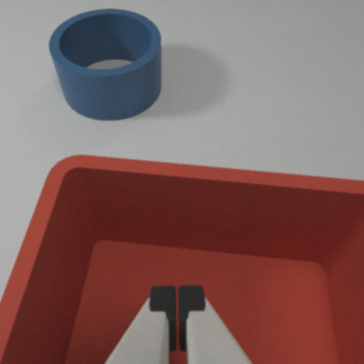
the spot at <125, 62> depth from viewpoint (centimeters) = 34.8
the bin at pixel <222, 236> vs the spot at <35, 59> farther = spot at <35, 59>
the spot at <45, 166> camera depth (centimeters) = 27.3
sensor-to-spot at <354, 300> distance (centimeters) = 18.9
